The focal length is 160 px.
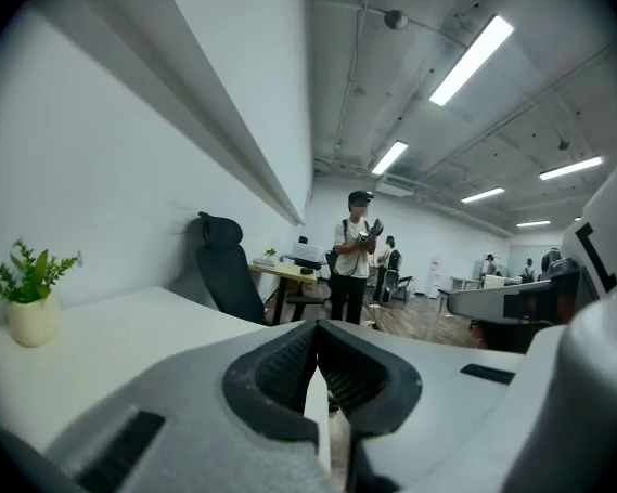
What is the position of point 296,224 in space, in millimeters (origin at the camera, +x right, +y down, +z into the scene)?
(-282, -511, 3823)

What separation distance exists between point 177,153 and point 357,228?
155.6 cm

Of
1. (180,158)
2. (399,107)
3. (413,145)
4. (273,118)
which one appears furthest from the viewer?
(413,145)

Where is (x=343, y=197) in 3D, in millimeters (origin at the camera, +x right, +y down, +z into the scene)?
(965, -1363, 4389)

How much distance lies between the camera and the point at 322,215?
4.426 meters

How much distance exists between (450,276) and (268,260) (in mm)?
5480

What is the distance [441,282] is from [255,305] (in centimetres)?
547.2

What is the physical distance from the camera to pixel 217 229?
67.5 centimetres

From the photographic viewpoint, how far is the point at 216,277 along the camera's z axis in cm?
59.1

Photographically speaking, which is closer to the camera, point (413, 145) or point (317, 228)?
point (413, 145)

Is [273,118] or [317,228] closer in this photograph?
[273,118]

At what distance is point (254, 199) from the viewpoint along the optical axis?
1.309 meters

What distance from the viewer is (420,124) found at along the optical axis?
2102 millimetres

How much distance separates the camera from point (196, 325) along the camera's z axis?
35.7 centimetres

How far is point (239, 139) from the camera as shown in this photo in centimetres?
75.1

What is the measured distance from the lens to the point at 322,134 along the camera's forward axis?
283.3 cm

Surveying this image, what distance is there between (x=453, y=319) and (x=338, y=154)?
4463 millimetres

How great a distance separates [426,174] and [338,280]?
3.884 m

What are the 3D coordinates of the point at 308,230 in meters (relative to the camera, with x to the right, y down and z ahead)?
(-0.002, -0.445, 4.451)

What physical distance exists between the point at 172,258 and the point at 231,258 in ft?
0.926

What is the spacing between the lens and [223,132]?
2.263 feet

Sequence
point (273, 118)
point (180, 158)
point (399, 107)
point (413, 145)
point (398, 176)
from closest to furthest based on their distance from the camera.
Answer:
point (180, 158)
point (273, 118)
point (399, 107)
point (413, 145)
point (398, 176)

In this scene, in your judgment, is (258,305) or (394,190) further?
(394,190)
